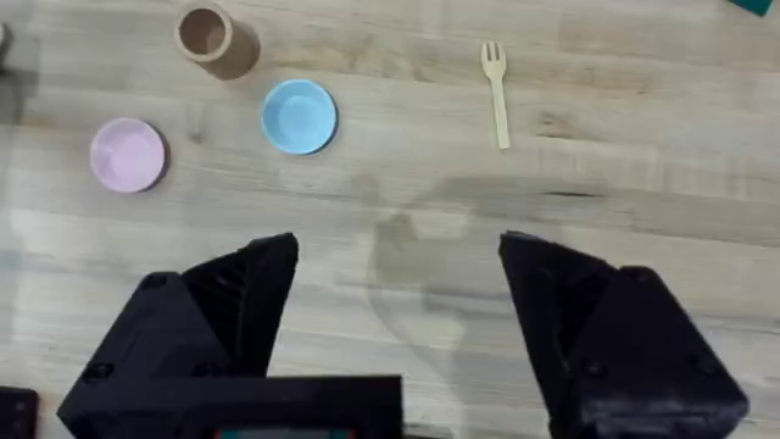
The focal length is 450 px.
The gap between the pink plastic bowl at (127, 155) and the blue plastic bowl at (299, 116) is 106 mm.
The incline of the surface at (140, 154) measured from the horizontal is 2 degrees.
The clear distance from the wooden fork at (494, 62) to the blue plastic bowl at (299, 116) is 161 mm.
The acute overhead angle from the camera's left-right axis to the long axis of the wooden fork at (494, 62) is 88 degrees.
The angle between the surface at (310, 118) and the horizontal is 6 degrees.
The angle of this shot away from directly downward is 3 degrees.
